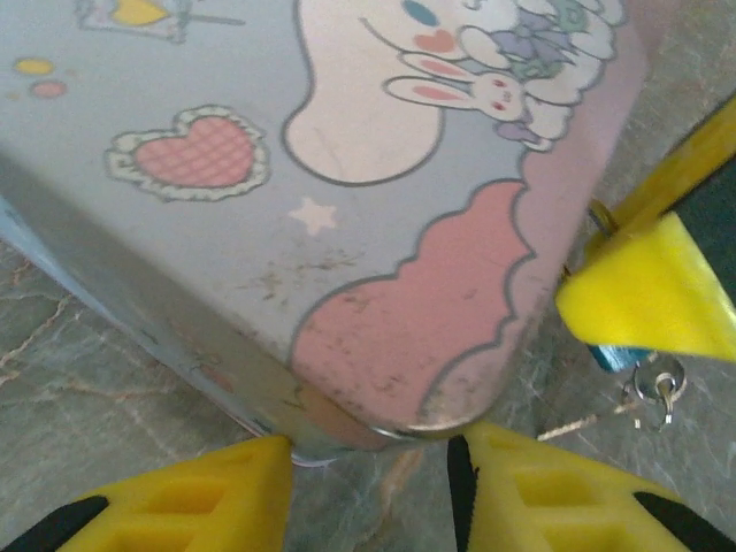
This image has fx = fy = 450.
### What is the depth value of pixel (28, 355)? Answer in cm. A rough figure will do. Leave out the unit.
11

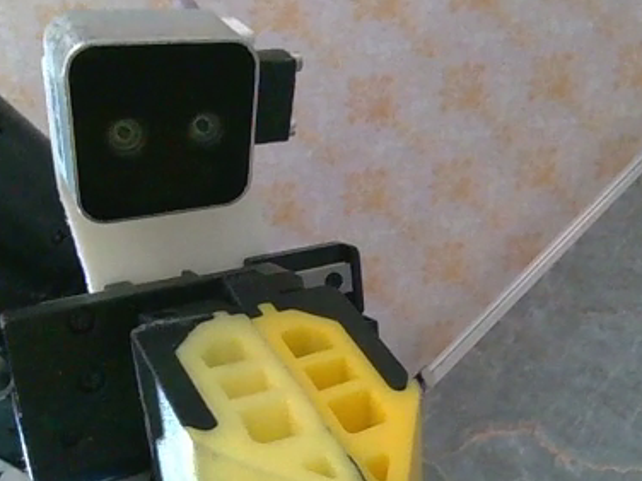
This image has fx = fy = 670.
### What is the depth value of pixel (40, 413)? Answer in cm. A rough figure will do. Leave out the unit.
16

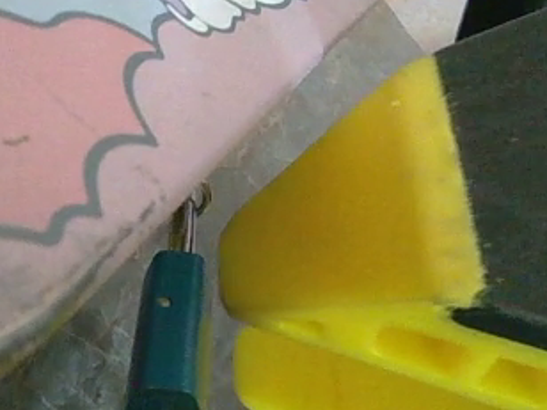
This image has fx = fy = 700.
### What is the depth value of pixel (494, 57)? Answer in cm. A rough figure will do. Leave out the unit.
9

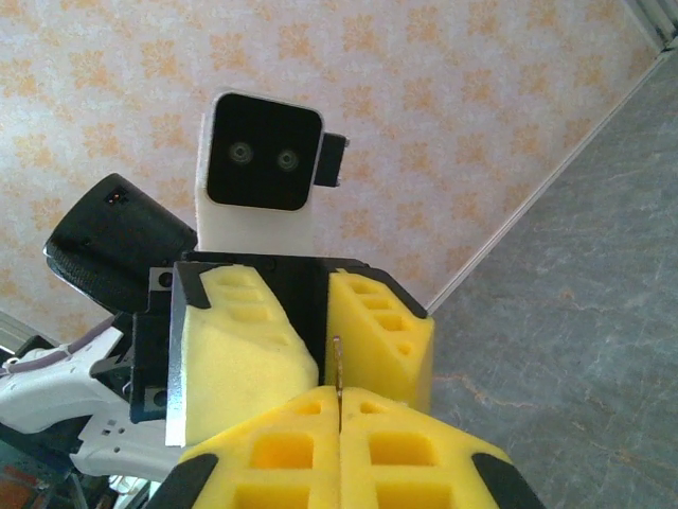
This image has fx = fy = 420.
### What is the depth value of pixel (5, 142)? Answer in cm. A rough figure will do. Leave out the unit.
57

